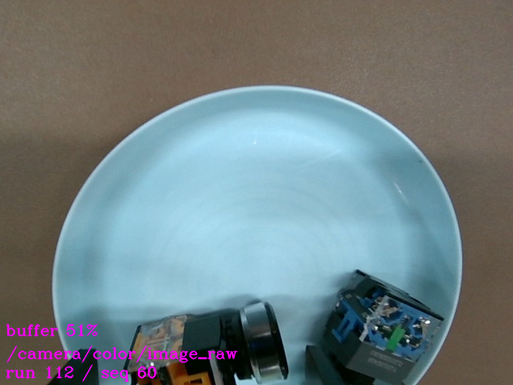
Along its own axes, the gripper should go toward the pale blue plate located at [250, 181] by 2.2 centimeters to the right and 8.0 centimeters up.
